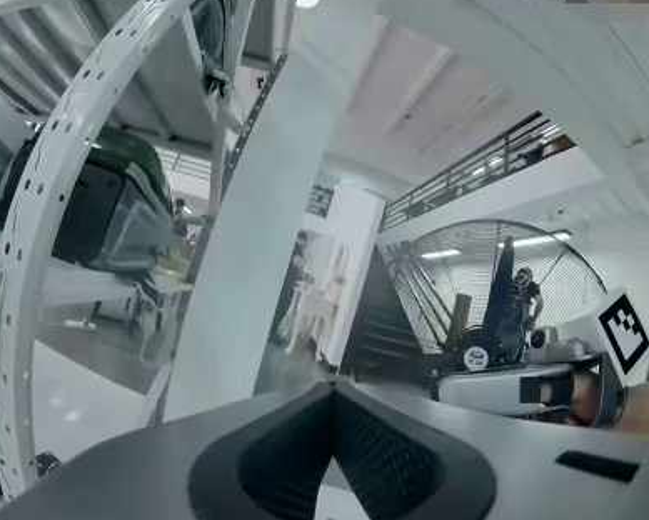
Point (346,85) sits 0.720 meters from the camera.
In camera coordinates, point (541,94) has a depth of 1.169 meters.
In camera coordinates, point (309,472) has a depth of 0.079 meters.
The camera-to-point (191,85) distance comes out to 0.436 meters.
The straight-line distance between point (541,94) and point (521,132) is 2.170 meters.
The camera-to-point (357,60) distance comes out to 0.739 meters.
